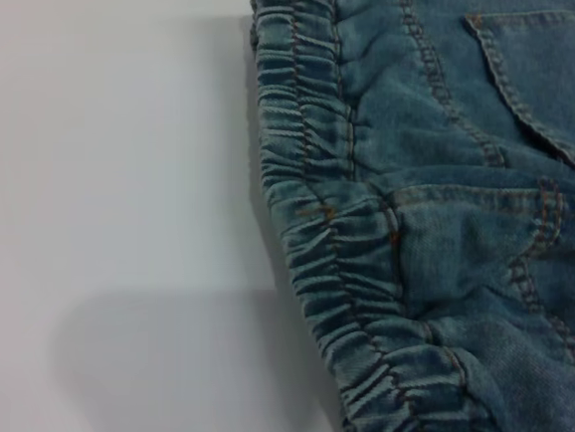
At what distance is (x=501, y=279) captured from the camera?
248 mm

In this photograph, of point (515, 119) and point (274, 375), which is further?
point (515, 119)

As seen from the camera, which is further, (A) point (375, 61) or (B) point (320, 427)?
(A) point (375, 61)

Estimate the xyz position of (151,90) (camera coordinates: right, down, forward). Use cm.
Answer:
(-6.2, -5.8, 27.6)

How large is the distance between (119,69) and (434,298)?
0.172m

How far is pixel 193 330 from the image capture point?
0.220 m

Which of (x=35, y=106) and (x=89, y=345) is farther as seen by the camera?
(x=35, y=106)

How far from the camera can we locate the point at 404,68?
0.971 feet

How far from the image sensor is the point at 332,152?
0.260 metres

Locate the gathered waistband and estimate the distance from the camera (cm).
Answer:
(335, 229), 23.4 cm

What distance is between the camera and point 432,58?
1.003 ft

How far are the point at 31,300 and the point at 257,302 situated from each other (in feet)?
0.267

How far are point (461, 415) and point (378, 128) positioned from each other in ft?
0.411

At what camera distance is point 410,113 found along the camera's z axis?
279 mm

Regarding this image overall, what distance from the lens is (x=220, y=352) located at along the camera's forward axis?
0.716ft

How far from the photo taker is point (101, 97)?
269mm

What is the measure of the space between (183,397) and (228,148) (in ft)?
0.360

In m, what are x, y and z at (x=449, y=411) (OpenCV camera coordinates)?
(0.053, 0.064, 0.203)
